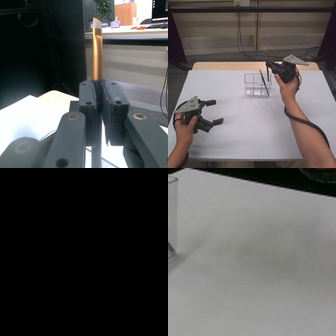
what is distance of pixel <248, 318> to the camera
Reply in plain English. I'd say 28.7 cm.
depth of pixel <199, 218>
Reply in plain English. Close to 47.4 cm.
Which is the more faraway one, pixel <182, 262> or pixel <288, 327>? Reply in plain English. Pixel <182, 262> is farther.
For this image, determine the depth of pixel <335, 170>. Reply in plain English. Depth: 32.2 cm.
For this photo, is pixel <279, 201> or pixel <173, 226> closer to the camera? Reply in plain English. That would be pixel <173, 226>.
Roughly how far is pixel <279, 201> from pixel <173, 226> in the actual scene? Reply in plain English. roughly 26.2 cm
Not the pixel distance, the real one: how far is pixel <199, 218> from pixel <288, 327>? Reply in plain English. I get 24.6 cm.
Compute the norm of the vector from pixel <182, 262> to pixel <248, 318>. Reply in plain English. ~11.3 cm
